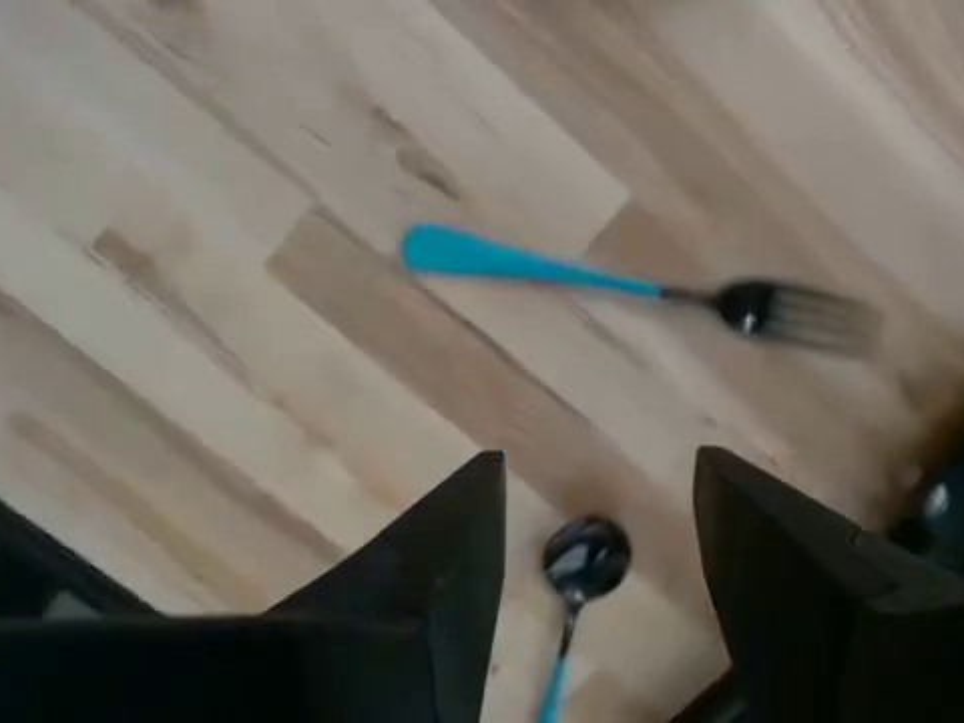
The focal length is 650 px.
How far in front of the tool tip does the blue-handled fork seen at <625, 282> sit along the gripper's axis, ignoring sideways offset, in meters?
0.19
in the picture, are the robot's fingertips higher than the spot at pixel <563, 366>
no
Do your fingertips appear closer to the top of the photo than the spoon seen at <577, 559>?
yes
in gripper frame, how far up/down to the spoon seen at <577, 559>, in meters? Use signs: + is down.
0.14
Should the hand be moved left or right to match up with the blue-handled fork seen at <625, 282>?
right
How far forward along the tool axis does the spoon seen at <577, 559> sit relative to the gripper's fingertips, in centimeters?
17
